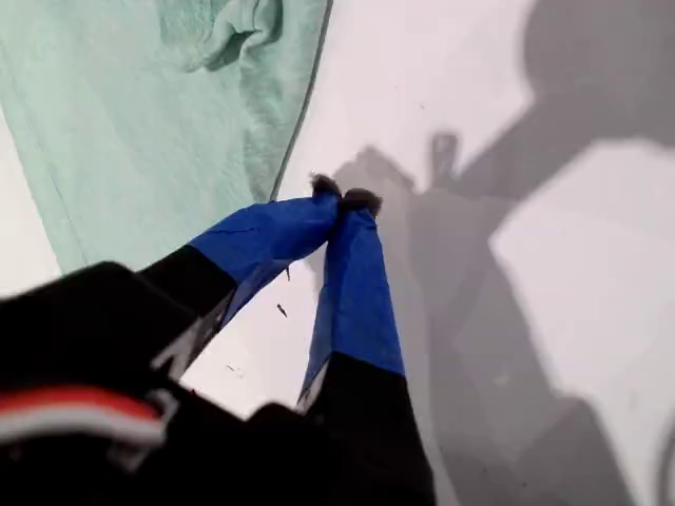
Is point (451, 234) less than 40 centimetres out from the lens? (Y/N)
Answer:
Y
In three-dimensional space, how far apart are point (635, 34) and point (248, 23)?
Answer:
13.2 centimetres
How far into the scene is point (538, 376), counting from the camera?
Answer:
16.9 centimetres
